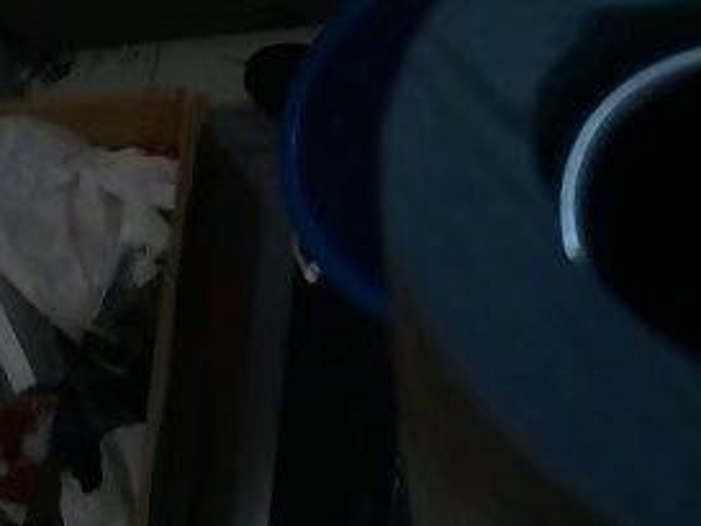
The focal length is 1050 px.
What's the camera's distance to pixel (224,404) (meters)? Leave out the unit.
0.837
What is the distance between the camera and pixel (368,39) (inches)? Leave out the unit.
26.7
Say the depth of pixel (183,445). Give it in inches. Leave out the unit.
29.9
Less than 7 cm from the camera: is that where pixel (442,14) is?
yes
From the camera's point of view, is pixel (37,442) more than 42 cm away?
yes
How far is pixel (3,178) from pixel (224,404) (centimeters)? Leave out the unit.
24.5
